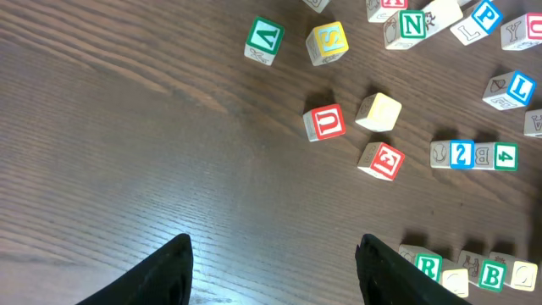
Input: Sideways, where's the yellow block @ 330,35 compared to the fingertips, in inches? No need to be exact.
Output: Right by 2 inches
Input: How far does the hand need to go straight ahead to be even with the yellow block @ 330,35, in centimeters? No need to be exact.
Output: 22 centimeters
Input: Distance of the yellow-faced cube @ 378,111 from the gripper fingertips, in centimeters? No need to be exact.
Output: 22 centimeters
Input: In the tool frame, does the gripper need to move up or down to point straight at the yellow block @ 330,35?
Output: Up
